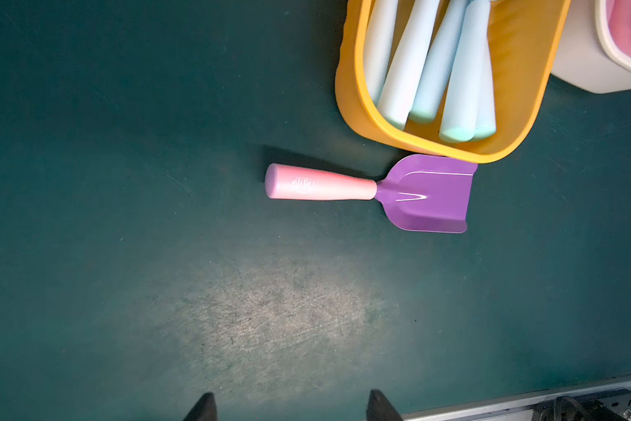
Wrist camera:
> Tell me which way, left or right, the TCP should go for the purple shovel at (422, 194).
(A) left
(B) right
B
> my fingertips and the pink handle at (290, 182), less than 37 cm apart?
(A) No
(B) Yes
B
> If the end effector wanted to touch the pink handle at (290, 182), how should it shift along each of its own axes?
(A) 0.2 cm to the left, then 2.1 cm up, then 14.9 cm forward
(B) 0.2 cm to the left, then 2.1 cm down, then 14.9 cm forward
A
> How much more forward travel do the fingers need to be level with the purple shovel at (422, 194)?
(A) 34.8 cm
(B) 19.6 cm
B
